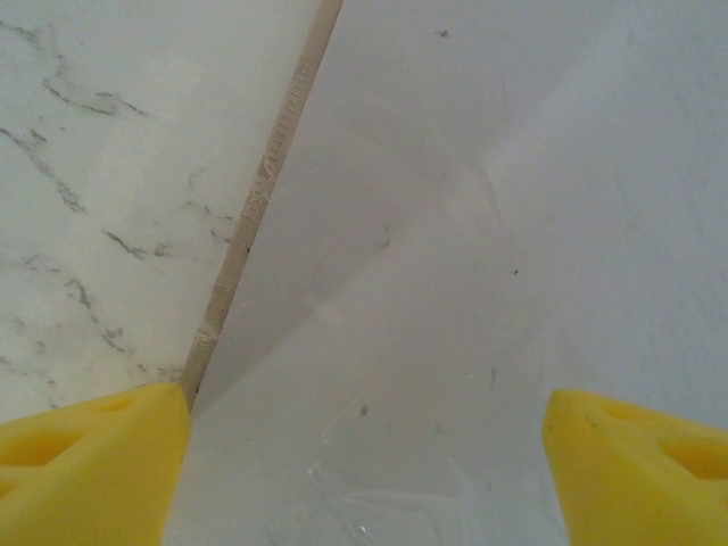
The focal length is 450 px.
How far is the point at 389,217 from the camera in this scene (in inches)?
4.66

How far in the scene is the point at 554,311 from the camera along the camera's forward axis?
13.6 cm

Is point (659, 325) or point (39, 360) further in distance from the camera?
point (659, 325)

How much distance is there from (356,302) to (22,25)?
0.094 metres

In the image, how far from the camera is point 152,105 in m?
0.100

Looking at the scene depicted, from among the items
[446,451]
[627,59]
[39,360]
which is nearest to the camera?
[39,360]

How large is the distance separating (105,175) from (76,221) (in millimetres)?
12

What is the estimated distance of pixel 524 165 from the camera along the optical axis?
132mm

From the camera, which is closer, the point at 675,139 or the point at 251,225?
the point at 251,225

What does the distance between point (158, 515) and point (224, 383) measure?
30 millimetres

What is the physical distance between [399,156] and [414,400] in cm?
6.6

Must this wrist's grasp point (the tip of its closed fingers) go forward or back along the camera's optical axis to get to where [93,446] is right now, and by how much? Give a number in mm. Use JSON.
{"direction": "back", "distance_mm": 29}

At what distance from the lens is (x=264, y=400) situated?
10.8cm

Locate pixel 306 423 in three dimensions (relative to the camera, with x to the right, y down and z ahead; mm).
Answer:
(-14, 38, 111)

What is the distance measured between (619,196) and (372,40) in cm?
9.3

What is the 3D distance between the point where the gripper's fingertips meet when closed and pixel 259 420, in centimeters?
2.9

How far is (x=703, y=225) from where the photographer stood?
0.156 meters

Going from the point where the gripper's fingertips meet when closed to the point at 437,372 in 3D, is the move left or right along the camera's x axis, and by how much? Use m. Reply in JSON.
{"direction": "right", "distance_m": 0.020}

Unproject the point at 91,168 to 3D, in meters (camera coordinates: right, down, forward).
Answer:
(-0.059, -0.022, 0.096)

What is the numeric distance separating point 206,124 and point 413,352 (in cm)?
7.7

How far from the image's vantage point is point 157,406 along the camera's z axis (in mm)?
83

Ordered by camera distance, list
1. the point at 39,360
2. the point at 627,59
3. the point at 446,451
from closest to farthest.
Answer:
the point at 39,360, the point at 446,451, the point at 627,59

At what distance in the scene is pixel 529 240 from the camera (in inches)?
5.22

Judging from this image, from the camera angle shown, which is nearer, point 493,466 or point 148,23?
point 148,23

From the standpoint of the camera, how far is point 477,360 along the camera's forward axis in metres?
0.127

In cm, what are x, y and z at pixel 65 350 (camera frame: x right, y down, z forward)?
(-6.4, 1.7, 9.4)

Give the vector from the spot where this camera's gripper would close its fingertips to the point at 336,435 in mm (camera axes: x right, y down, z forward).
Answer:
(-8, 12, 18)
